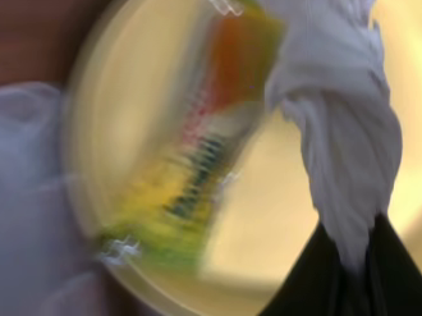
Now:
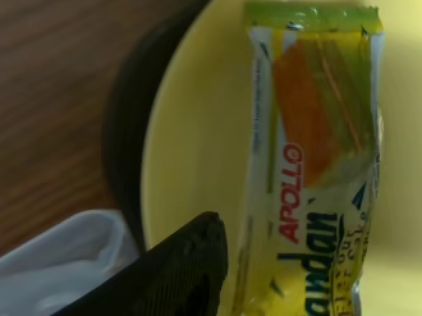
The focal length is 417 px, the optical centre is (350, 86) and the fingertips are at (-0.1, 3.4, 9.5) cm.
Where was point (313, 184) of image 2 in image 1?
[215, 113]
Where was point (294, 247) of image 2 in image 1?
[186, 153]
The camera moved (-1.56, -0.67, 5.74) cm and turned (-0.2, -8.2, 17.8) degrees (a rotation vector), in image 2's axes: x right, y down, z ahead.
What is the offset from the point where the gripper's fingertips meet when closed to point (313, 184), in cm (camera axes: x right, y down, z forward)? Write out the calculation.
In image 1: (215, 113)
Lens distortion: small
Corrected for the turn = (215, 113) rotated by (0.2, 8.2, -17.8) degrees = (291, 140)
Parallax in y = 140 − 184 = -44 px
Pixels from centre = 140 − 86 = 54 px
Depth = (focal length × move down − pixels from centre × move ahead) ÷ parallax = (417 × (-0.67) − 54 × 5.74) ÷ (-44) = (-279.39 − 309.96) ÷ (-44) = -589.35 ÷ (-44) = 13.4 cm
Right of the camera = (x − centre x) × depth ÷ focal length = (313 − 350) × 13.4 ÷ 417 = -1.2 cm
Down from the camera = (y − centre y) × depth ÷ focal length = (184 − 86) × 13.4 ÷ 417 = 3.1 cm
From the fingertips = (right, down, depth) − fingertips = (-1.2, 3.1, 13.4) − (-0.1, 3.4, 9.5) = (-1.1, -0.3, 3.9) cm
Between the fingers? no
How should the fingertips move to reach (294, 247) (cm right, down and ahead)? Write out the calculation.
In image 1: (186, 153)
Lens distortion: small
Corrected for the turn = (186, 153) rotated by (0.2, 8.2, -17.8) degrees = (277, 185)
Parallax in y = 185 − 247 = -62 px
Pixels from centre = 185 − 86 = 99 px
Depth = (focal length × move down − pixels from centre × move ahead) ÷ parallax = (417 × (-0.67) − 99 × 5.74) ÷ (-62) = (-279.39 − 568.26) ÷ (-62) = -847.65 ÷ (-62) = 13.7 cm
Right of the camera = (x − centre x) × depth ÷ focal length = (294 − 350) × 13.7 ÷ 417 = -1.8 cm
Down from the camera = (y − centre y) × depth ÷ focal length = (247 − 86) × 13.7 ÷ 417 = 5.3 cm
From the fingertips = (right, down, depth) − fingertips = (-1.8, 5.3, 13.7) − (-0.1, 3.4, 9.5) = (-1.7, 1.9, 4.2) cm
Between the fingers? no
